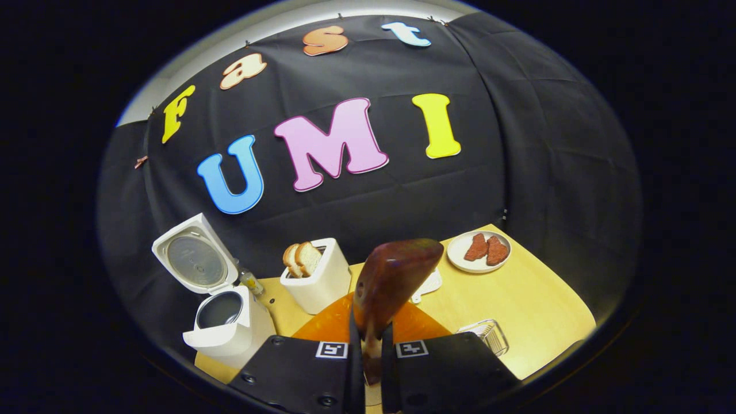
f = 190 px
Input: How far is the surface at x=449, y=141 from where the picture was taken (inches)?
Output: 25.6 inches
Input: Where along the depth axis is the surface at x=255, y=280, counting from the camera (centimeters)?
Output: 55.3 centimeters
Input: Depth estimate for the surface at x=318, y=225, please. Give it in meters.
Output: 0.683 meters
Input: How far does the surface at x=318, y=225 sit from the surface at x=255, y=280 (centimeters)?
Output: 35.6 centimeters
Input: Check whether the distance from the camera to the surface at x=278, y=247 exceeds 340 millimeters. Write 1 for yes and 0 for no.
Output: 1
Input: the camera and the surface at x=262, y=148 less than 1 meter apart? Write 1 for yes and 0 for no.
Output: 1
